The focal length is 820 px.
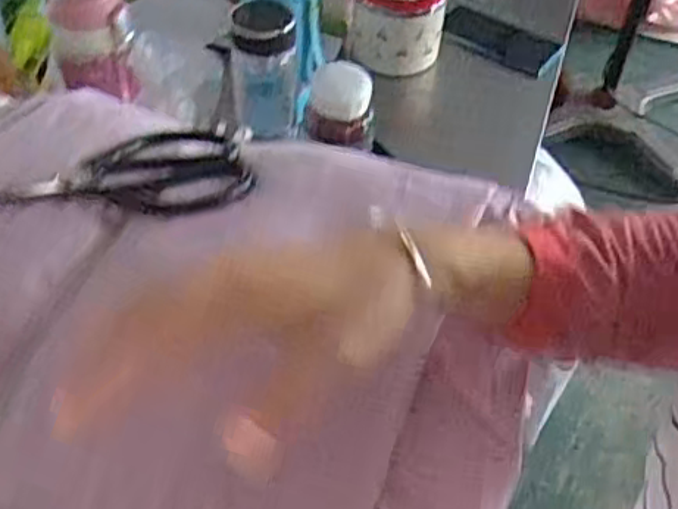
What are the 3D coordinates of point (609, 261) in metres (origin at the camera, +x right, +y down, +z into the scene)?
(0.125, 0.003, 0.382)

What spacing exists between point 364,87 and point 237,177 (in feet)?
1.129

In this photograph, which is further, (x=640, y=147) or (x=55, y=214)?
(x=640, y=147)

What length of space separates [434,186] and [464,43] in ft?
1.721

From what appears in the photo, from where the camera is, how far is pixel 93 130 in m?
0.584

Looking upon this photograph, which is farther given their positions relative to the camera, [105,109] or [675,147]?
[675,147]

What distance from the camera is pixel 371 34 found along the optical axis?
991mm

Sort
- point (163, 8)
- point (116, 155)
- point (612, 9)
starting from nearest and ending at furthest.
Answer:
1. point (116, 155)
2. point (163, 8)
3. point (612, 9)

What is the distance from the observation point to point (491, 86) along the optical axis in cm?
108.1

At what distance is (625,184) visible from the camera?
1994mm

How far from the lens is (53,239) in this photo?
0.488 meters

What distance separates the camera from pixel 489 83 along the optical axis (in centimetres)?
107.6

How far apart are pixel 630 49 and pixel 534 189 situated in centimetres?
129.6

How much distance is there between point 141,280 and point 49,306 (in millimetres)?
55

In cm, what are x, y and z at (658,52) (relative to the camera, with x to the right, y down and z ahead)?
(93.4, -59.2, 239.3)

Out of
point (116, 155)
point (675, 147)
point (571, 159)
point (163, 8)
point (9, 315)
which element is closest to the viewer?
point (9, 315)

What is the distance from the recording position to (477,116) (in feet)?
3.782

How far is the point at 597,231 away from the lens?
0.394 metres

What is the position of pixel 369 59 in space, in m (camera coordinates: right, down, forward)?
(0.039, -0.249, 1.041)

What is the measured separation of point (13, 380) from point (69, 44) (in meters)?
0.354

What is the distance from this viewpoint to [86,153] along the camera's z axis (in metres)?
0.567

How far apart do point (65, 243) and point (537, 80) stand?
75.6 centimetres
